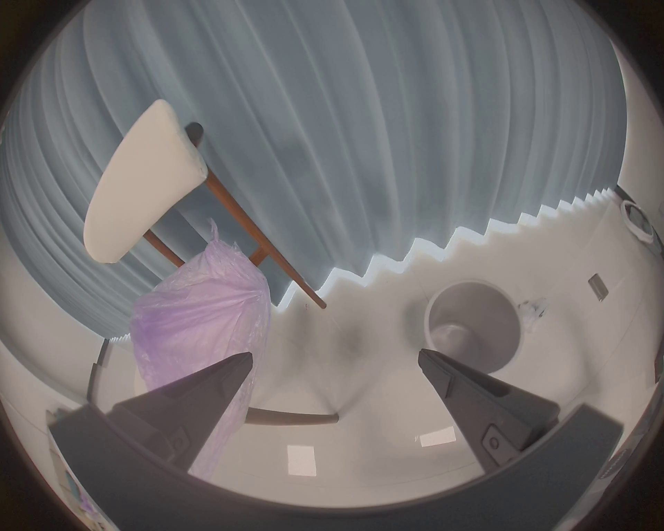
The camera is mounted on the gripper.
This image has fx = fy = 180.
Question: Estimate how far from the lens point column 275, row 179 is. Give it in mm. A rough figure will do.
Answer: 485mm.

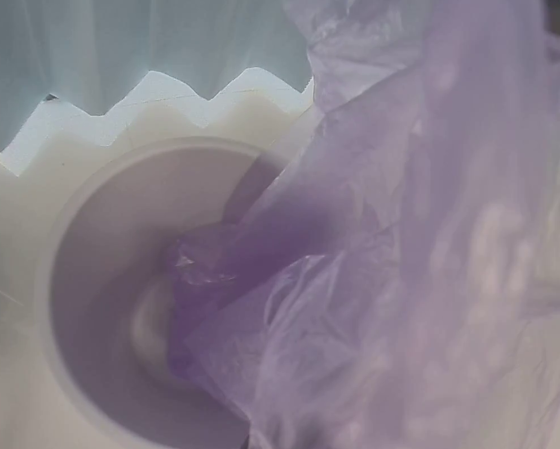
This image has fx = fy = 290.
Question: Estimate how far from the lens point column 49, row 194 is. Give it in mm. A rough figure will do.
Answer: 396mm.

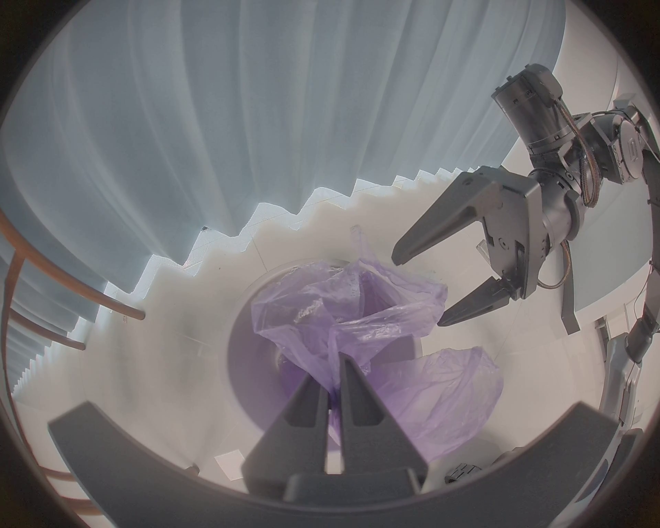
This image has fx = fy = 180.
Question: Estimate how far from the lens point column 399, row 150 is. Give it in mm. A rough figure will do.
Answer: 550mm.

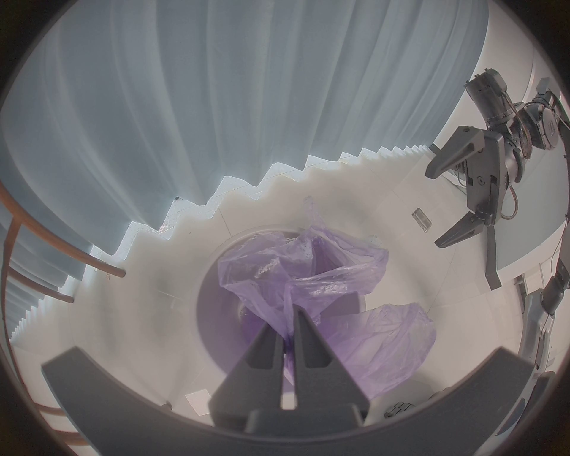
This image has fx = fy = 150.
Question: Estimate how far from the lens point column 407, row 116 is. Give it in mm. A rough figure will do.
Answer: 668mm.

